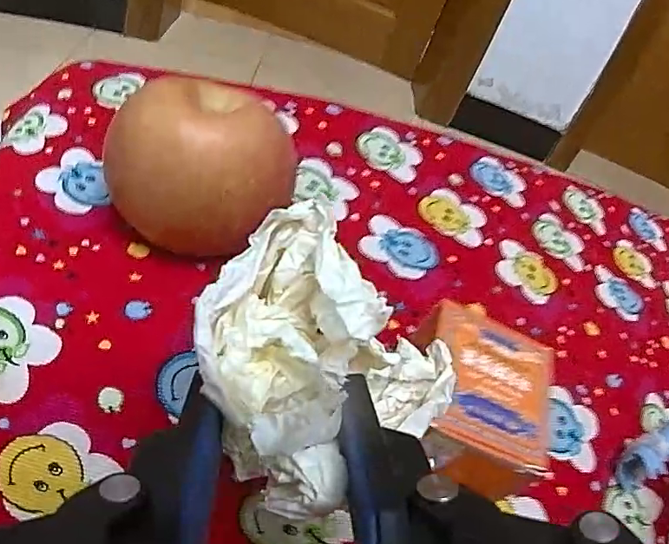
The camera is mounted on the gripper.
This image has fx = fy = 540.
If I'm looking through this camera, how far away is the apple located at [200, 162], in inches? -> Roughly 6.7 inches.
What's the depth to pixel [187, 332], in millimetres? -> 179 millimetres or so.
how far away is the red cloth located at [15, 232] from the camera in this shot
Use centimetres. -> It's 17.8 centimetres away.
